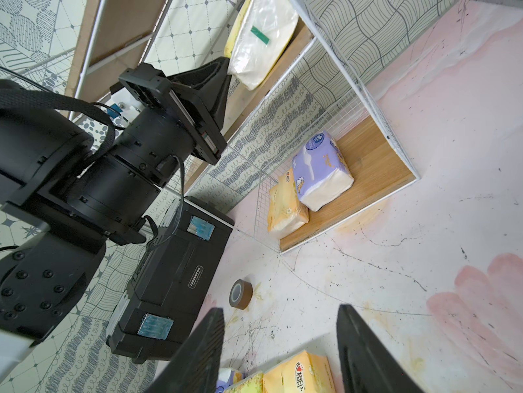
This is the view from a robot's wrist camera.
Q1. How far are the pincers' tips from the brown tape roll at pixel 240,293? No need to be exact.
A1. 434 millimeters

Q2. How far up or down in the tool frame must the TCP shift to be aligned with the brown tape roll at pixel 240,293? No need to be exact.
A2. down: 320 millimeters

